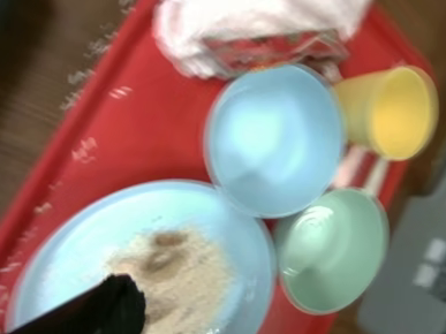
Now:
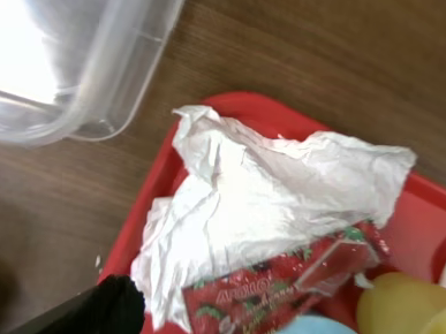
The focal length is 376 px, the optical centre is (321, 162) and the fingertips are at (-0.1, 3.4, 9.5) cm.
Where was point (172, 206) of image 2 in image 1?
out of view
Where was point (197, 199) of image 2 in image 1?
out of view
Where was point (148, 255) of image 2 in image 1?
[177, 1]
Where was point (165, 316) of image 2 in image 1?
[186, 57]
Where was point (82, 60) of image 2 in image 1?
out of view
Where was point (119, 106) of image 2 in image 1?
out of view
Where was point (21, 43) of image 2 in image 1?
out of view
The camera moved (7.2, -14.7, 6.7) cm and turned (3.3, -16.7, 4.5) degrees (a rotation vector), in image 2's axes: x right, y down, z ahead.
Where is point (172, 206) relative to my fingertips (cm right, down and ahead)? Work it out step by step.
In image 1: out of view, so can't triangulate
Estimated depth ≈ 21.9 cm
Right of the camera = (x - centre x) * depth / focal length = (172 - 321) * 21.9 / 376 = -8.7 cm
Down from the camera = (y - centre y) * depth / focal length = (206 - 162) * 21.9 / 376 = 2.6 cm
From the fingertips = (right, down, depth) - fingertips = (-8.7, 2.6, 21.9) - (-0.1, 3.4, 9.5) = (-8.6, -0.8, 12.4) cm
Would the fingertips close on that exact spot? no
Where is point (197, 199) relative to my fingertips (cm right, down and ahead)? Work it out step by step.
In image 1: out of view, so can't triangulate
Estimated depth ≈ 21.6 cm
Right of the camera = (x - centre x) * depth / focal length = (197 - 321) * 21.6 / 376 = -7.1 cm
Down from the camera = (y - centre y) * depth / focal length = (199 - 162) * 21.6 / 376 = 2.1 cm
From the fingertips = (right, down, depth) - fingertips = (-7.1, 2.1, 21.6) - (-0.1, 3.4, 9.5) = (-7.0, -1.3, 12.1) cm
Would the fingertips close on that exact spot? no
